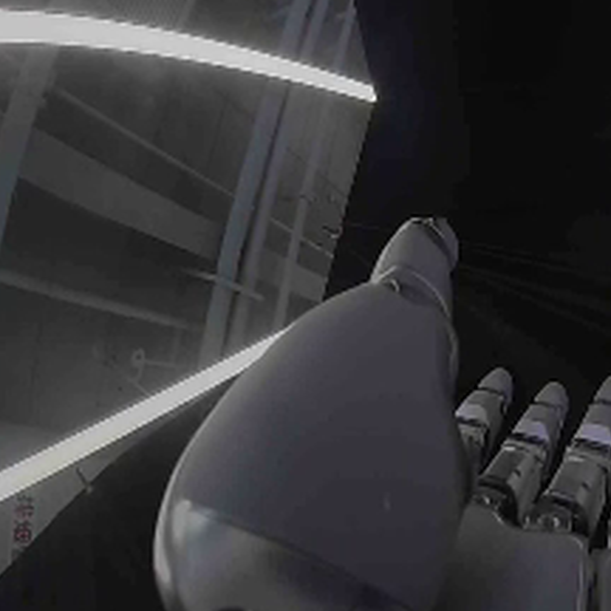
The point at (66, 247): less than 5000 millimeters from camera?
Yep.
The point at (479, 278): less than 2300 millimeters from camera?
Yep.
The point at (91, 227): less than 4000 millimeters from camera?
Yep.
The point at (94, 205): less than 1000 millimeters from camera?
Nope.
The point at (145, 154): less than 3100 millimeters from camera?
Yep.
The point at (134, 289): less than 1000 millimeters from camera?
Nope.
